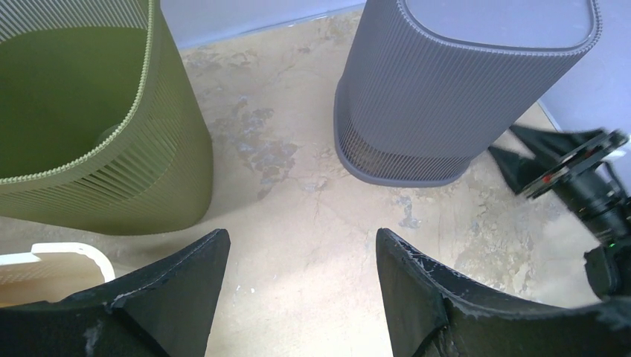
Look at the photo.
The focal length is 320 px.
Tell me whether the spot at (171, 315) is closer to the camera than the spot at (49, 76). True or false? Answer: True.
What depth would a depth sensor at the camera report for the spot at (559, 197)? (Unit: mm) Digits only. Answer: 439
Give a pixel on a grey container, and its distance along the optical axis in mm. Answer "n/a" if you can't see it. Answer: (461, 89), 324 millimeters
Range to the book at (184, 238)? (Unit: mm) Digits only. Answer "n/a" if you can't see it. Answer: n/a
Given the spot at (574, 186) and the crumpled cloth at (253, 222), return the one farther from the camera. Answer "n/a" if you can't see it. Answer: n/a
